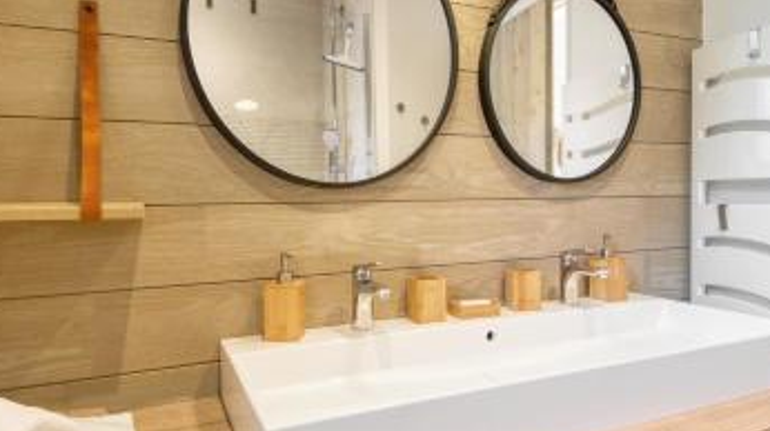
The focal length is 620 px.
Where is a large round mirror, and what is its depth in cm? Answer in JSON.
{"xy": [319, 38], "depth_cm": 115.7}
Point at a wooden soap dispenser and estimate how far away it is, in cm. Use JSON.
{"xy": [283, 305], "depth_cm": 109.7}
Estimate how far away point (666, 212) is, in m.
1.535
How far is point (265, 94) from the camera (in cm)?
112.2
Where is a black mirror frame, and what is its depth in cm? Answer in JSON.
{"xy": [190, 49], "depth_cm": 106.9}
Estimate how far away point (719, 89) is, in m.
1.427
